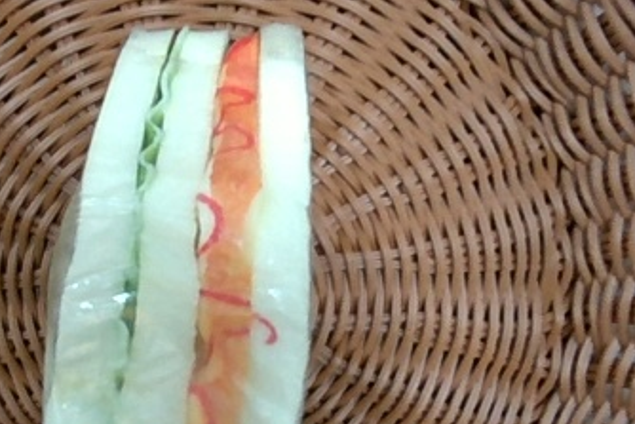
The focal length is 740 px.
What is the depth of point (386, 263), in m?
0.22
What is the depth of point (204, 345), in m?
0.14
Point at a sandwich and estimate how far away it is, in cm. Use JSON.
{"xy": [177, 360], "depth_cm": 13.7}
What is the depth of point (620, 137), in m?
0.19
